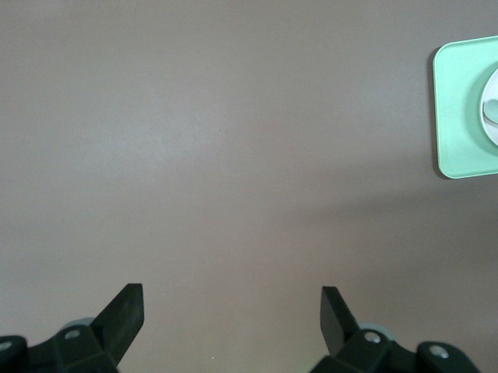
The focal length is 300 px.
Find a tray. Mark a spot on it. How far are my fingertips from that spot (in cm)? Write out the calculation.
Where the fingertips would meet: at (232, 303), depth ≈ 16.4 cm
Tray: at (458, 116), depth ≈ 60.3 cm
Forward = object depth - fingertip depth = 60.3 - 16.4 = 43.9 cm
Right of the fingertips ≈ 42.9 cm
Down from the fingertips ≈ -21.0 cm
Total distance = sqrt(forward^2 + right^2 + down^2) = sqrt(43.9^2 + 42.9^2 + (-21.0)^2) = 64.9 cm
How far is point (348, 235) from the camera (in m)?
0.639
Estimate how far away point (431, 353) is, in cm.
9.7
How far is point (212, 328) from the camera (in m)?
0.674
